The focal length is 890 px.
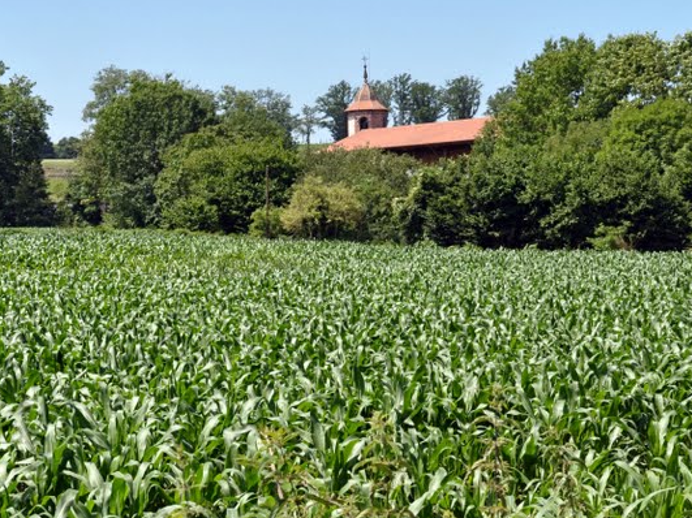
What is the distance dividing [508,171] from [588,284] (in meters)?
25.0

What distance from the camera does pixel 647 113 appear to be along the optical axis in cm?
5161

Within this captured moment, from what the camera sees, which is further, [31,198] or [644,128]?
[31,198]

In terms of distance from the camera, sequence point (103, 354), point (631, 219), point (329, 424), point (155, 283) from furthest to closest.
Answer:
1. point (631, 219)
2. point (155, 283)
3. point (103, 354)
4. point (329, 424)

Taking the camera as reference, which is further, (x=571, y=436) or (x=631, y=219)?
(x=631, y=219)

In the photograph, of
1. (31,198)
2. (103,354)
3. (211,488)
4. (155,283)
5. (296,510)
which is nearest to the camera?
(296,510)

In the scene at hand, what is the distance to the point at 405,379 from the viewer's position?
845 centimetres

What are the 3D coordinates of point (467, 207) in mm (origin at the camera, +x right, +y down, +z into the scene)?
(6016, -2583, 44329)

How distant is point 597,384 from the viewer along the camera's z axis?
8349 millimetres

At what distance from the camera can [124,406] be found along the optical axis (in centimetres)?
711

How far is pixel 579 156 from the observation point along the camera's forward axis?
154 feet

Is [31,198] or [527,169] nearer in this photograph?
[527,169]

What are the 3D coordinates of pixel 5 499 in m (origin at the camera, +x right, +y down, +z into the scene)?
(-1.99, 1.40, 5.16)

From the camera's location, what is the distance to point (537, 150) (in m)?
49.2

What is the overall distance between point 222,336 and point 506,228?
116 feet

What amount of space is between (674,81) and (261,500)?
58750mm

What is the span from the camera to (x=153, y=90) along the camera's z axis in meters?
71.2

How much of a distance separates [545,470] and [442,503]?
1280mm

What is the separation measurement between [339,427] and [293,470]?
3397 mm

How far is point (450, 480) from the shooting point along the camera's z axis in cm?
557

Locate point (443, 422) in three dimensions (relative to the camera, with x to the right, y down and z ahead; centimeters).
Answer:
(84, 140, 774)

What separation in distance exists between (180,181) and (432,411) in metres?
49.7

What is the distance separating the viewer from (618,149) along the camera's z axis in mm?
49167
